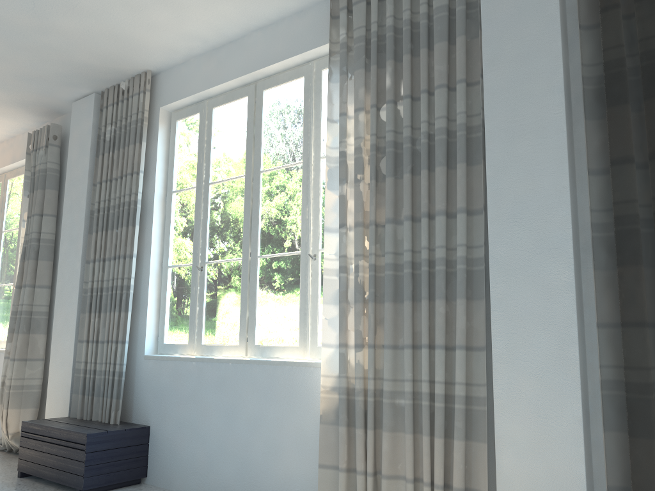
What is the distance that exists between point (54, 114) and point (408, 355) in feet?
15.0

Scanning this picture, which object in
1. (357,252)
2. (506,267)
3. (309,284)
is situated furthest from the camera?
(309,284)

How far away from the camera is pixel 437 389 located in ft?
8.93

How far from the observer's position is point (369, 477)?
289 cm

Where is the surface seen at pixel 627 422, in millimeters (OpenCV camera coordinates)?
(1175, 665, 2224)

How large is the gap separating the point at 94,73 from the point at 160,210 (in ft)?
4.34

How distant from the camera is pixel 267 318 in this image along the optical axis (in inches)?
148

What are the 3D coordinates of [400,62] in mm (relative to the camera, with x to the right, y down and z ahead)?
(416, -1079, 3223)

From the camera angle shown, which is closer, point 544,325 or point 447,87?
point 544,325

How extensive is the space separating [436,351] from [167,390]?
224 cm

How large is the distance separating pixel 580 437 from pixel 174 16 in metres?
3.53

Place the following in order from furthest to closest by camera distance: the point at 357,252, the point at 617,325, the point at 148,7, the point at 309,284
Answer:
the point at 148,7 > the point at 309,284 > the point at 357,252 > the point at 617,325

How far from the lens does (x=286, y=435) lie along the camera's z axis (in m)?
3.40

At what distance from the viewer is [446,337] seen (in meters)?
2.80

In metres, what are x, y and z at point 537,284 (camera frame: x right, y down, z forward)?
(0.93, 0.14, 2.51)

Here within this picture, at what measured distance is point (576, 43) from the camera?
2666 millimetres

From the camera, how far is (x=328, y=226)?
3310mm

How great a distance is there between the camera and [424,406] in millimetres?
2747

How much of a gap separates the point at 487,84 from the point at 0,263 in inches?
225

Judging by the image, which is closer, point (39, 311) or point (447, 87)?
point (447, 87)

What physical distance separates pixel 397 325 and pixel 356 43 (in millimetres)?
1674

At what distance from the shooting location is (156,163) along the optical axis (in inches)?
180

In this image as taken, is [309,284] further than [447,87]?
Yes
